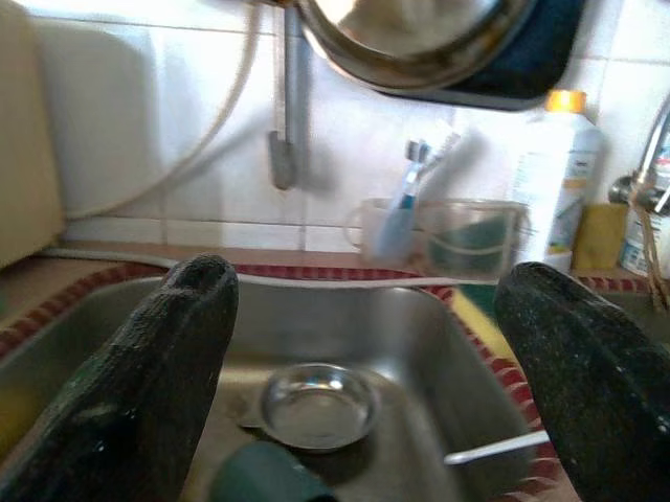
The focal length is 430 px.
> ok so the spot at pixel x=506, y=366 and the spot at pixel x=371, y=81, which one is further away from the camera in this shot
the spot at pixel x=371, y=81
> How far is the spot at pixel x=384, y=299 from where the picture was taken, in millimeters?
509 millimeters
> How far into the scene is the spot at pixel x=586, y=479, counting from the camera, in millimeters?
70 millimeters
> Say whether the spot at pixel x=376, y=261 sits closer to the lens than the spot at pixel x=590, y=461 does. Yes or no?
no
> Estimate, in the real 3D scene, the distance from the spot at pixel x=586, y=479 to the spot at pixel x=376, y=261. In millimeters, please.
465 millimeters
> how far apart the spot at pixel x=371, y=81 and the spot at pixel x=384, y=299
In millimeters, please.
259 millimeters
